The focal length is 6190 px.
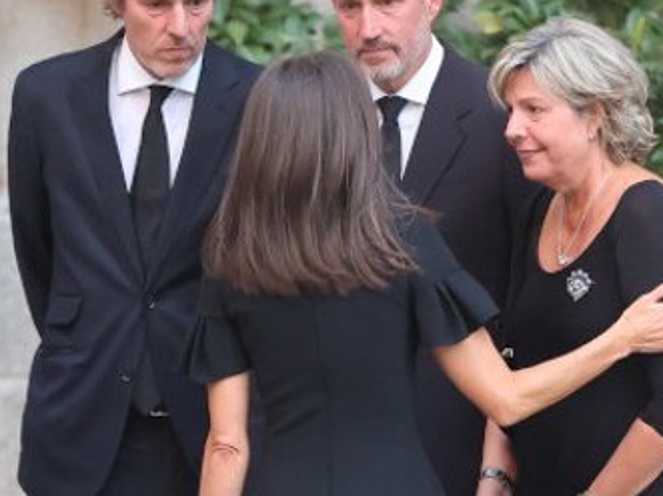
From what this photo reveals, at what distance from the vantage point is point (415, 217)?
10003mm

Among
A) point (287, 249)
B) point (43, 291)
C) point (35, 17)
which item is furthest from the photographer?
point (35, 17)

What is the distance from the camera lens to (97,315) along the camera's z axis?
1125cm

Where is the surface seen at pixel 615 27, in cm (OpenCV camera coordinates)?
(70, -54, 1523)

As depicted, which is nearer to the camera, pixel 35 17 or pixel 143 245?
pixel 143 245

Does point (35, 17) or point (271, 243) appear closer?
point (271, 243)

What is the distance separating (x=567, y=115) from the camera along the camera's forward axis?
1056 cm

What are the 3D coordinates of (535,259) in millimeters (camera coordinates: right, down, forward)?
(360, 19, 10911)

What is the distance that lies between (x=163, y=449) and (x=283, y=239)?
1.55 meters

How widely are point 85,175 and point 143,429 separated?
0.48 metres

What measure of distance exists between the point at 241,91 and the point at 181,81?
0.15 meters

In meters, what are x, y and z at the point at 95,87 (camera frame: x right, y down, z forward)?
(-0.44, -0.30, 11.43)

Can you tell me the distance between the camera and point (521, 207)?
36.7 ft

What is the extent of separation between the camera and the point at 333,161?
9737mm

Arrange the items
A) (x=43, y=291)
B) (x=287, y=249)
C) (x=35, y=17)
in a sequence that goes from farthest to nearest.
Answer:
1. (x=35, y=17)
2. (x=43, y=291)
3. (x=287, y=249)

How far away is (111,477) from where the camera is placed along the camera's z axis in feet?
36.9

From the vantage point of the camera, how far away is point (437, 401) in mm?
11321

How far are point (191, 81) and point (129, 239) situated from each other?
33 cm

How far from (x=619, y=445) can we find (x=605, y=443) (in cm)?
12

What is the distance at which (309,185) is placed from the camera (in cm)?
975

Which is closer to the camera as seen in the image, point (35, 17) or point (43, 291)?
point (43, 291)

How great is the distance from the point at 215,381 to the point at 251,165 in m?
0.43

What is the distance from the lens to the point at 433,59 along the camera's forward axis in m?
11.5
